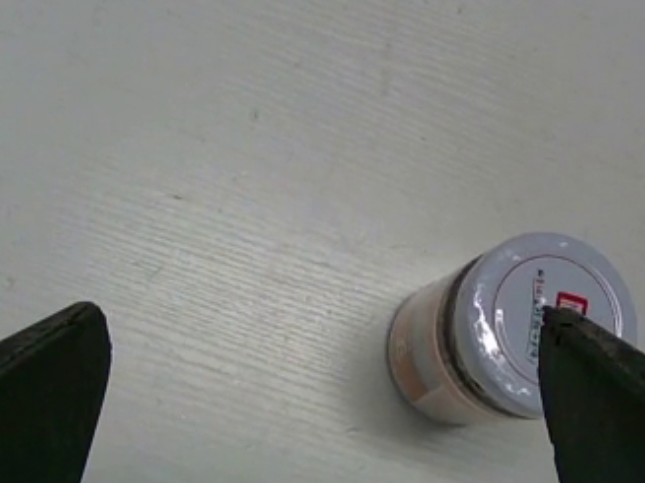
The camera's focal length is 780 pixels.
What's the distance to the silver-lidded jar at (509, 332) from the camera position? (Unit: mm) The camera is 245 mm from the silver-lidded jar at (509, 332).
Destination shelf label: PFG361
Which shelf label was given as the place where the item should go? The destination shelf label is PFG361.
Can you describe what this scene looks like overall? A small jar with a shiny grey lid stands on a pale, lightly grained surface with a few dark specks. The dark tips of a gripper poke in from the lower left and lower right, and the right one covers part of the jar's lid.
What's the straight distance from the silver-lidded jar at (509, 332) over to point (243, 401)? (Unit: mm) Best guess: 122 mm.
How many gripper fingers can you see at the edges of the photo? Two gripper fingers are visible.
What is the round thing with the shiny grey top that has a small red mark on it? It is a small lidded jar.
